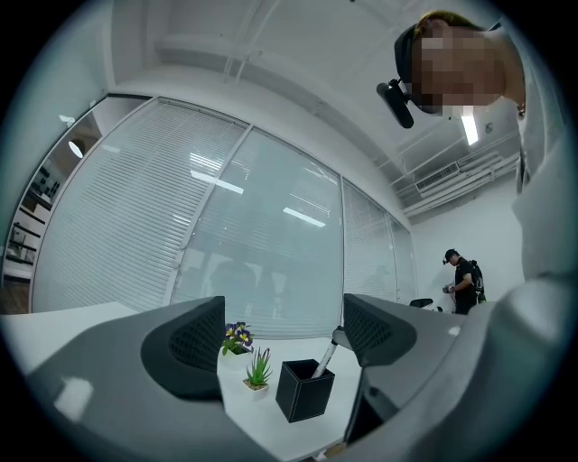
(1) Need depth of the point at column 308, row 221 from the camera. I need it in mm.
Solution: 1003 mm
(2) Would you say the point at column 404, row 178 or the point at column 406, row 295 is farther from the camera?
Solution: the point at column 404, row 178
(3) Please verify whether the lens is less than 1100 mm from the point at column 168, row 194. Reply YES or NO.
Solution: YES
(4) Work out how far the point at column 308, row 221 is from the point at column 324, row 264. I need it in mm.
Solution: 340 mm
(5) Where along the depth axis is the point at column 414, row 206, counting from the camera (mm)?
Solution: 2220 mm
